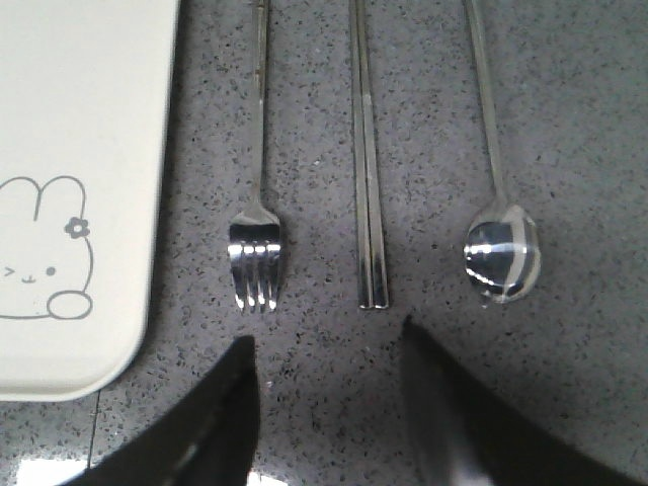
The depth of the spot at pixel (574, 259) is 24.4 centimetres.
The depth of the spot at pixel (473, 65) is 27.5 centimetres.
The depth of the spot at pixel (314, 248) is 24.5 centimetres.
The depth of the spot at pixel (215, 424) is 7.7 centimetres.
The depth of the spot at pixel (305, 100) is 26.8 centimetres.
